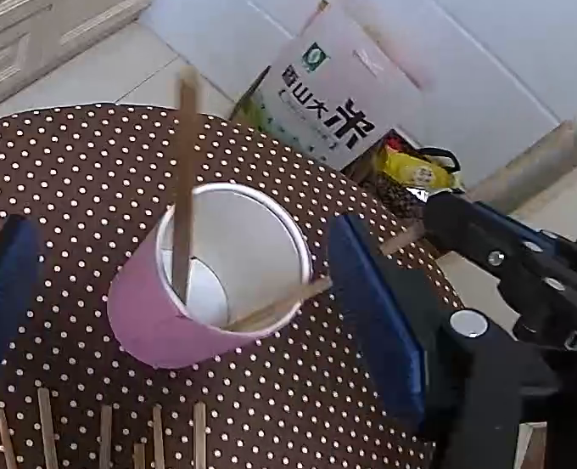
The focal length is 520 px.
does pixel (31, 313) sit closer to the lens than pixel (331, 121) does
yes
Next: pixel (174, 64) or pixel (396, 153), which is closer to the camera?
pixel (396, 153)
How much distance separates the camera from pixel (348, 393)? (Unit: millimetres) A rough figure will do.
382 millimeters
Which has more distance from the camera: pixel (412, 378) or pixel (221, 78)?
pixel (221, 78)
